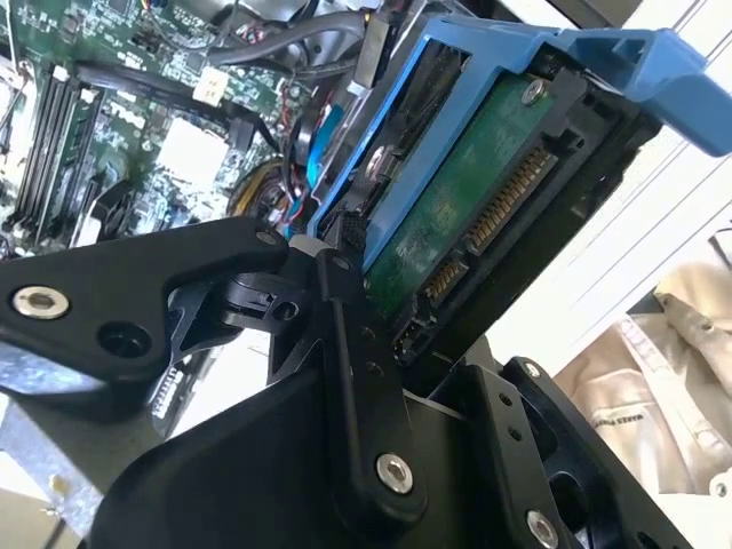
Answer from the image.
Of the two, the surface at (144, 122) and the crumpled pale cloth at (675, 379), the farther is the crumpled pale cloth at (675, 379).
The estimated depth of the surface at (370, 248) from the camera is 132 mm.
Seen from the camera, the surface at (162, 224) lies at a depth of 389 mm.
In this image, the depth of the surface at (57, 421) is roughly 61 mm.
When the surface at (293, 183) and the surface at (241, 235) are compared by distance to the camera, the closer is the surface at (241, 235).
